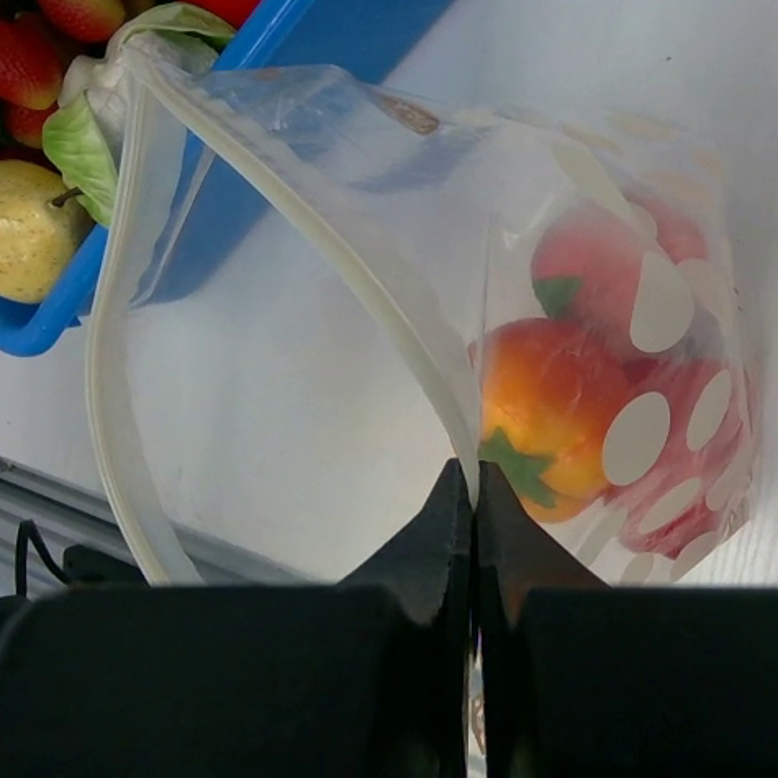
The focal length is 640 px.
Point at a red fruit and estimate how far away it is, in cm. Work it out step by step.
Pixel: (18, 64)
Endpoints: (7, 100), (29, 26)
Span in the image = sqrt((29 - 7)^2 + (100 - 26)^2) = 77 px
True span: about 3.8 cm
Depth = focal length * true span / span in the image = 640 * 3.8 / 77 = 31.6 cm
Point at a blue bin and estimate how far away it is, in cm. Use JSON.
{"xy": [356, 31], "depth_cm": 32.2}
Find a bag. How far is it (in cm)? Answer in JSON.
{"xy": [298, 343], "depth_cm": 43.8}
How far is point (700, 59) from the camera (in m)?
0.32
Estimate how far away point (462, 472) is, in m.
0.13
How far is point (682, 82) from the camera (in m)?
0.32
